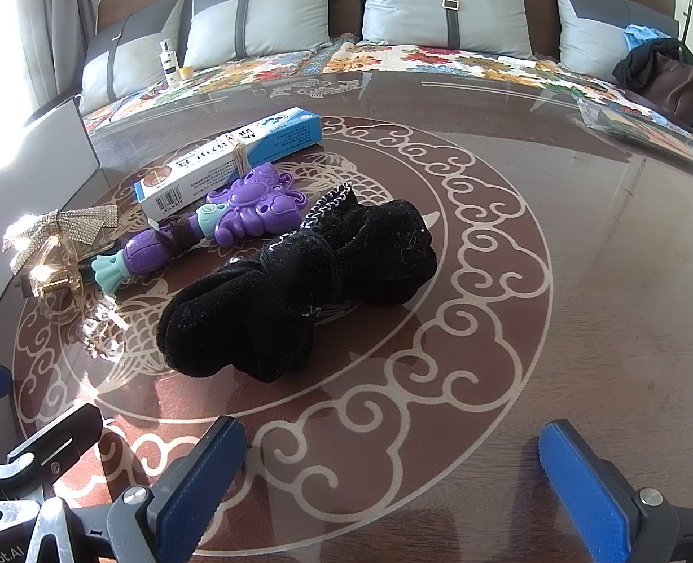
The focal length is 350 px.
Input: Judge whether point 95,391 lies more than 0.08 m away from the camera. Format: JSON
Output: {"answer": true}
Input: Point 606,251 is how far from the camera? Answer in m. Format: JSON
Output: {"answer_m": 0.16}
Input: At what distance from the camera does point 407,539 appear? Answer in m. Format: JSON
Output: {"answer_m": 0.08}
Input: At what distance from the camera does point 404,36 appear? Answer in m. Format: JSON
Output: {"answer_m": 0.89}
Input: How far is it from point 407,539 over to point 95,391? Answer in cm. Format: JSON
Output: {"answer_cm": 15}
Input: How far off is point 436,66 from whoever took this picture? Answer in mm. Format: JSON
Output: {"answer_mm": 699}
